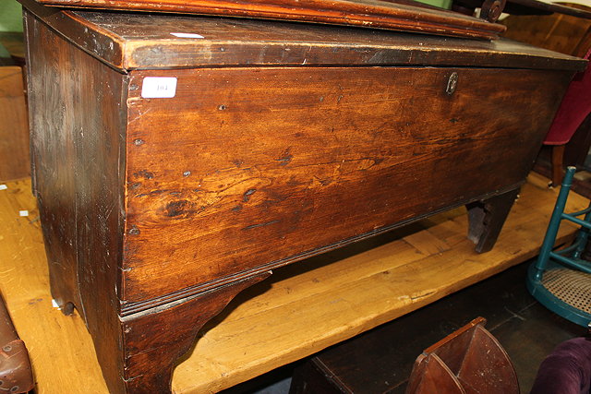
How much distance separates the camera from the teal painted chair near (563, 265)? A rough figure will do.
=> The range from the camera to the teal painted chair near (563, 265) is 262 cm.
